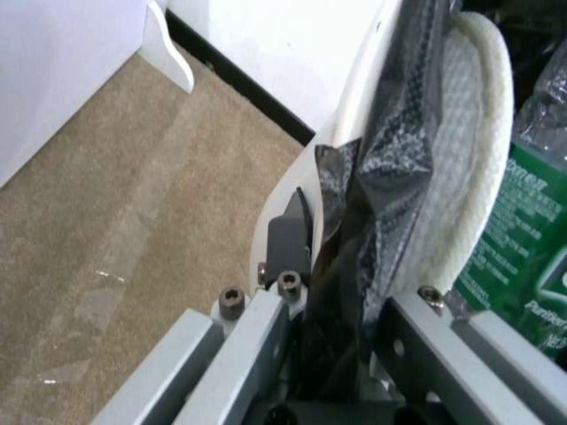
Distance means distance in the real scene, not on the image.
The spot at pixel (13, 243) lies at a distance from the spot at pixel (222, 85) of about 21.0 in.
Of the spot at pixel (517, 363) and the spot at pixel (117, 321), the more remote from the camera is the spot at pixel (117, 321).
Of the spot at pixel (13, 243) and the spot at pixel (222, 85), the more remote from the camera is the spot at pixel (222, 85).
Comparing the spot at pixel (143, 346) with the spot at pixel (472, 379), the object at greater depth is the spot at pixel (143, 346).
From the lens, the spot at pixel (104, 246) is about 18.7 in away.
